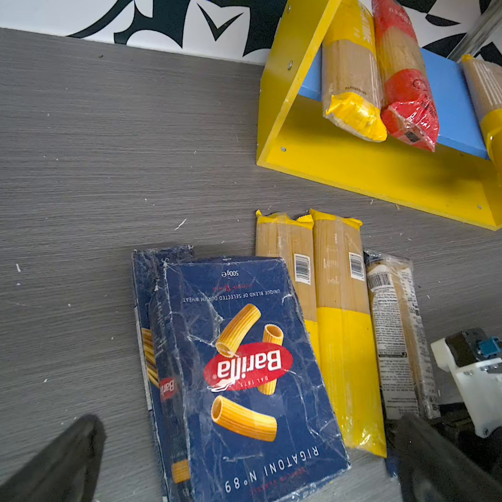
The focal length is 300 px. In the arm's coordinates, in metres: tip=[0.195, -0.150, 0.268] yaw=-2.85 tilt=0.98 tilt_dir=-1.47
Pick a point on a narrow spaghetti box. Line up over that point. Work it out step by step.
Narrow spaghetti box: at (162, 348)
Where the gripper would land: (181, 434)
Offset right in the picture: about -0.021 m
Offset up in the picture: about 0.063 m
Picture right, in the arm's axes = (cos(yaw), sin(yaw)) = (cos(-2.85), sin(-2.85)) = (-0.958, -0.287)
Picture up, in the arm's axes = (-sin(yaw), cos(yaw)) = (0.287, -0.958)
Move = offset right * picture right + offset up * picture up = -0.021 * (-0.958, -0.287) + 0.063 * (0.287, -0.958) = (0.038, -0.054) m
New position = tip + move = (0.195, -0.150) + (0.038, -0.054) = (0.233, -0.204) m
Distance to move = sqrt(0.038^2 + (-0.054)^2) = 0.066 m
Lined up to begin with (within 0.02 m)? 0.066 >= 0.02, so no
